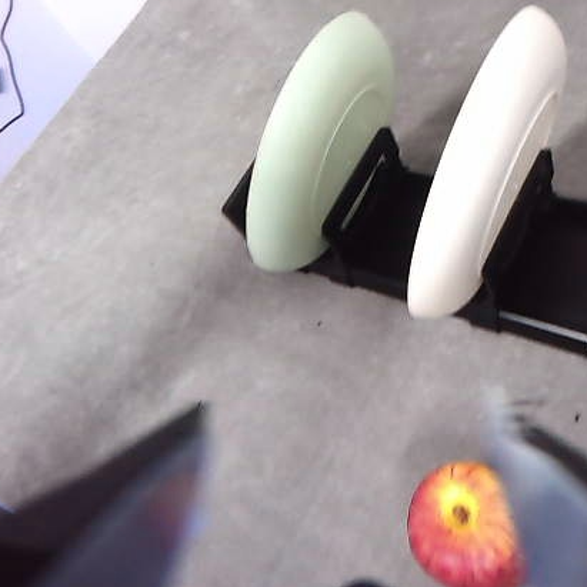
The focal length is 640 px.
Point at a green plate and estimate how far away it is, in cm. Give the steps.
Pixel: (314, 140)
Opposite edges: (255, 265), (374, 24)
Apparent size = sqrt((374 - 255)^2 + (265 - 24)^2) = 269 px
Real size: about 18.7 cm
Distance = focal length * real size / apparent size = 640 * 18.7 / 269 = 44.5 cm
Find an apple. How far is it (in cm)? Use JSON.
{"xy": [463, 526], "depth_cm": 35.6}
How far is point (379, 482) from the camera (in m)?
0.450
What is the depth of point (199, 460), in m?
0.122
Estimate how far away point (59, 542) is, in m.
0.077
